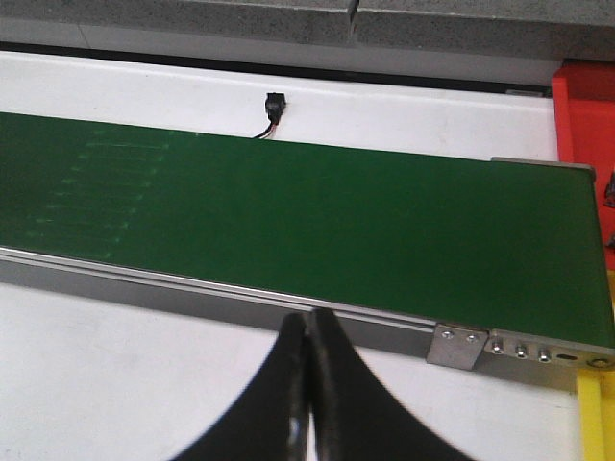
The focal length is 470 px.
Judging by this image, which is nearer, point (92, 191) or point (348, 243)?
point (348, 243)

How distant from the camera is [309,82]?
578mm

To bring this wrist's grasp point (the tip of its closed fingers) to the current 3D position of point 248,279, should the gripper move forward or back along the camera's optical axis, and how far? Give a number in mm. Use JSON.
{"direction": "forward", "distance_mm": 228}

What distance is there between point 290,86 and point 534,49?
266 mm

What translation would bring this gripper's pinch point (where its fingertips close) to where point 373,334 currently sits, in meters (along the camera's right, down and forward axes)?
(0.048, 0.054, 0.238)

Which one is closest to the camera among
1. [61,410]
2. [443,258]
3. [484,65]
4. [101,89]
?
[443,258]

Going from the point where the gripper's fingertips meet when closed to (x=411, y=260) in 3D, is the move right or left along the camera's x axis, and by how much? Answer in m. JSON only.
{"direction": "right", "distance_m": 0.074}

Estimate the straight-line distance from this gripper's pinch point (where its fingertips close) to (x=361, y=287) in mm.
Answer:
220

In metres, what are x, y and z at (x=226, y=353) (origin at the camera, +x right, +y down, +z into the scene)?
(-0.064, 0.110, 0.387)

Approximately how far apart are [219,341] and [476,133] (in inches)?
13.22

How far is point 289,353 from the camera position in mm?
90

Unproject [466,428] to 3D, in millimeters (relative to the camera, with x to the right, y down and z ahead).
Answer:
(114, 148, 337)

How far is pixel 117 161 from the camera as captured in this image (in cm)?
43.1

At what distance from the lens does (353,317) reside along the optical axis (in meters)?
0.334

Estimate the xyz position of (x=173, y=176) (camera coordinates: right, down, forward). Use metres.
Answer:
(-0.114, -0.038, 0.413)

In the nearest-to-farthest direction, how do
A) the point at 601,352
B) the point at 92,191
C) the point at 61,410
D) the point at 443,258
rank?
1. the point at 601,352
2. the point at 443,258
3. the point at 61,410
4. the point at 92,191

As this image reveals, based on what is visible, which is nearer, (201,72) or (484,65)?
(484,65)

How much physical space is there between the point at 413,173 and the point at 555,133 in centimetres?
20.8

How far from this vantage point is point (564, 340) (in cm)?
29.8

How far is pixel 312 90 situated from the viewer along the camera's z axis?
1.863 feet

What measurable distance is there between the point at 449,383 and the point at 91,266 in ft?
0.942

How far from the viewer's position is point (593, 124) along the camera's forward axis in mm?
494

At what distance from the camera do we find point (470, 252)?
13.44 inches

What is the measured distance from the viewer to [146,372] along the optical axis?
15.13 inches

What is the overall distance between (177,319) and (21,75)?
0.452 m

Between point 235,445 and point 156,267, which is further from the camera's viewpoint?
point 156,267

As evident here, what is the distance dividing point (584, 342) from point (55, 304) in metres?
0.420
